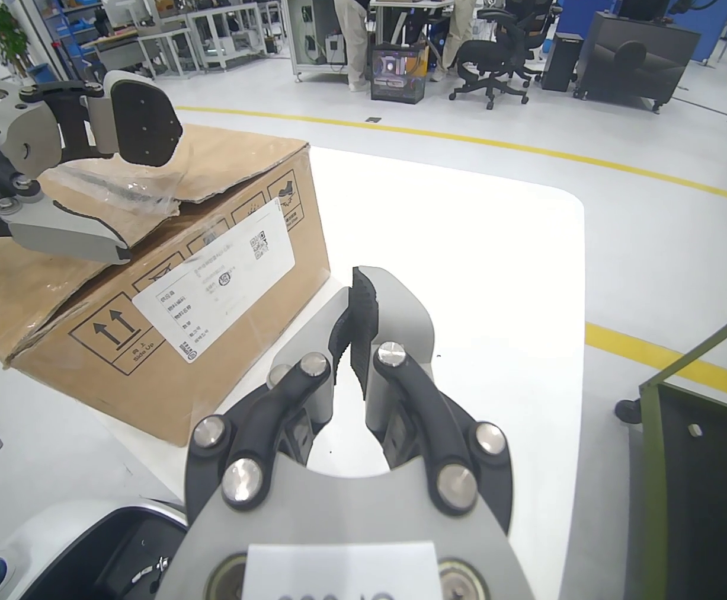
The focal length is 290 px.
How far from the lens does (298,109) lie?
2574mm

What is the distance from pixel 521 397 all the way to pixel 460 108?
2896 mm

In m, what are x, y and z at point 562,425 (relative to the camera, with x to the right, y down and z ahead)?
(0.168, 0.107, 0.238)

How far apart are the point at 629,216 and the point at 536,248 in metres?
1.606

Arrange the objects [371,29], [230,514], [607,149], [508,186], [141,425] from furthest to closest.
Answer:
[371,29], [607,149], [508,186], [141,425], [230,514]

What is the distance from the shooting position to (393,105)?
252.1 cm

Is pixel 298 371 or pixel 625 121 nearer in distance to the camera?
pixel 298 371

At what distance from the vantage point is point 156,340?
0.603 feet

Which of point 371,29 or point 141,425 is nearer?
point 141,425

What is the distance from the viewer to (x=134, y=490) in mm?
736

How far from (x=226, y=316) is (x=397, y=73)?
10.060 ft

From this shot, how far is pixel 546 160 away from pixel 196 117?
3.061 meters

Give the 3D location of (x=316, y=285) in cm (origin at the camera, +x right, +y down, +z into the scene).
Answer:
(-5.8, -1.6, 33.6)

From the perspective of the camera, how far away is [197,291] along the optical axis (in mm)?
197

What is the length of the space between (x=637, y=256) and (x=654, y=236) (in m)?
0.239

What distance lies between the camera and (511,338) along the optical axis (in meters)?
0.294

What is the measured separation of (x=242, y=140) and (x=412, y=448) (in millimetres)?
281

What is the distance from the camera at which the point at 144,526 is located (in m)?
0.500

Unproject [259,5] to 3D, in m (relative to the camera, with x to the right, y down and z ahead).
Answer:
(-1.564, -4.424, 3.821)

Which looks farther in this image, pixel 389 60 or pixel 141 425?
pixel 389 60

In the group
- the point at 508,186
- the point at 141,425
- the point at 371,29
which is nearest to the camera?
the point at 141,425

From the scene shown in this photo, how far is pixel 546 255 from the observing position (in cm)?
36.6

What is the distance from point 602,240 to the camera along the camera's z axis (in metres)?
1.307
